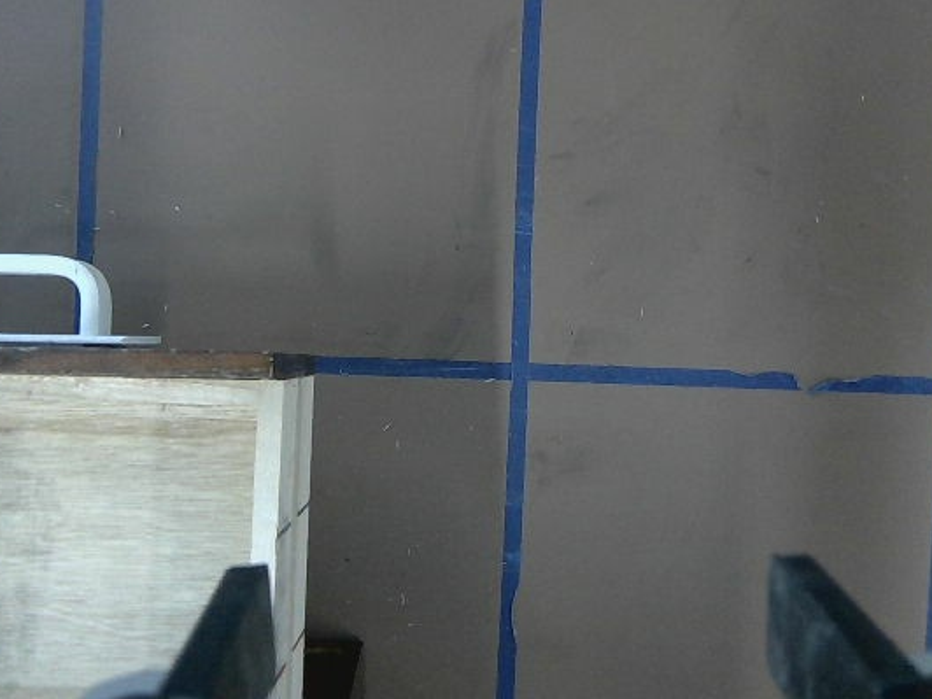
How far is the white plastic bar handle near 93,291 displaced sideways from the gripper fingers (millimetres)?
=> 151 millimetres left.
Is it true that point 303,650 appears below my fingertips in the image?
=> Yes.
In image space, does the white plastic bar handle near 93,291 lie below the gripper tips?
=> No.
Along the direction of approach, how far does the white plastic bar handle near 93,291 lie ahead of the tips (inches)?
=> About 6.1 inches.
